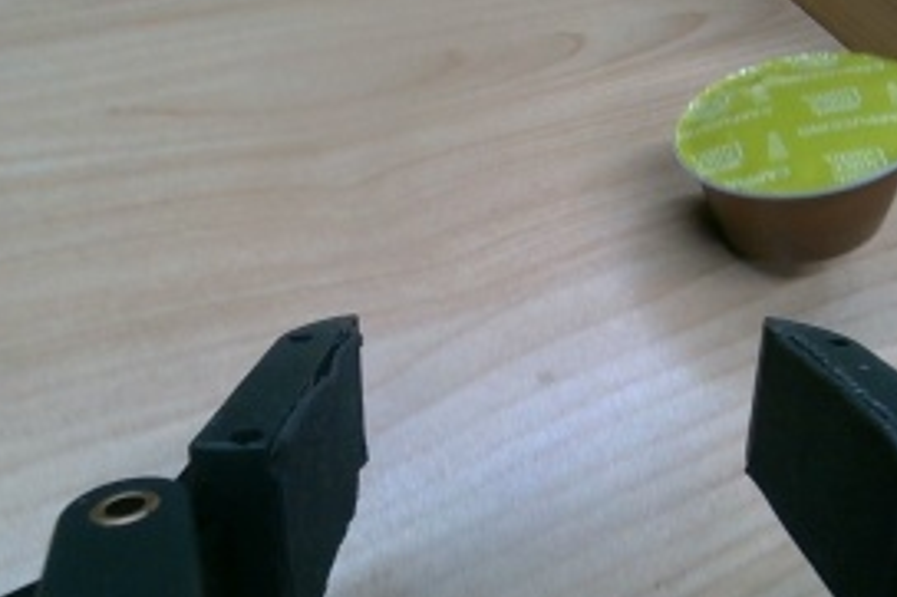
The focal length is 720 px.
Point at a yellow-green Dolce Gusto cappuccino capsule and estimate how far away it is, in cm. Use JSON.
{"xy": [799, 136], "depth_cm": 15.0}
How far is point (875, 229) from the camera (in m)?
0.164
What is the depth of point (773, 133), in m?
0.154
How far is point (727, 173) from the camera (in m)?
0.153
